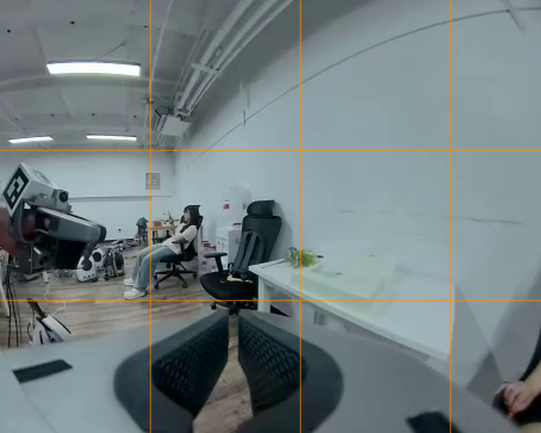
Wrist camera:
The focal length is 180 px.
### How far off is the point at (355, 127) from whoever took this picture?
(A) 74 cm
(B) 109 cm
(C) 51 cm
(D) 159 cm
B

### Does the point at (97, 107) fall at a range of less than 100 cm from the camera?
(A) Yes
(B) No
B

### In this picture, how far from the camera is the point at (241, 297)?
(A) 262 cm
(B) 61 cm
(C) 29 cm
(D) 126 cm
D

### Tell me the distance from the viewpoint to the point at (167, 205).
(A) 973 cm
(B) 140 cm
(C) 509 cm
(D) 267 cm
C

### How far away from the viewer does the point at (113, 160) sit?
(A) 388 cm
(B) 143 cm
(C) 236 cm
A

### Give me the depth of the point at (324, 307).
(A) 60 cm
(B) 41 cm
A

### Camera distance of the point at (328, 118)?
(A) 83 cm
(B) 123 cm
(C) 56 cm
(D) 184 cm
B

